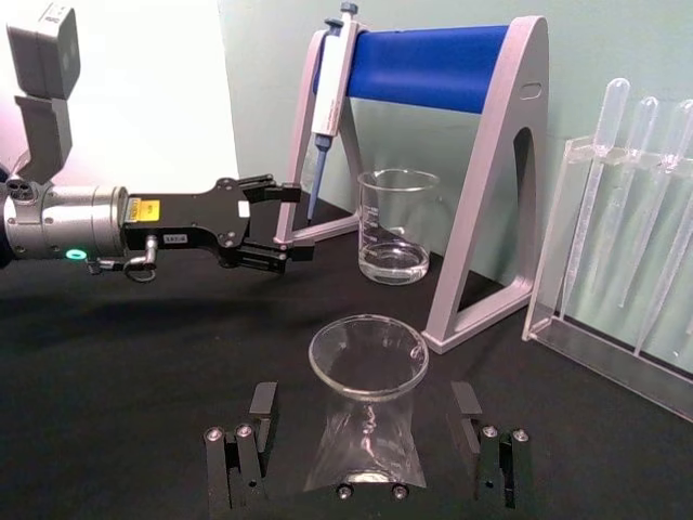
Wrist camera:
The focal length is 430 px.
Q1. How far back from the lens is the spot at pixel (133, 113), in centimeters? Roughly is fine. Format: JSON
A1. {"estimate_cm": 94}

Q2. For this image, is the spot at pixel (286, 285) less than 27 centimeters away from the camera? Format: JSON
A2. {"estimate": false}

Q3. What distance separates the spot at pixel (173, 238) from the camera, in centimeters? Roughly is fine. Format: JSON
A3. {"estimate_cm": 34}

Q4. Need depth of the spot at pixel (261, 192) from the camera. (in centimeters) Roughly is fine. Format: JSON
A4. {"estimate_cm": 39}

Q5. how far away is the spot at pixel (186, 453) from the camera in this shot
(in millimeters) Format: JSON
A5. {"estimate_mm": 290}

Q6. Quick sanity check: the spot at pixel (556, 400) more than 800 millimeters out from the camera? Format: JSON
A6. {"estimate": false}

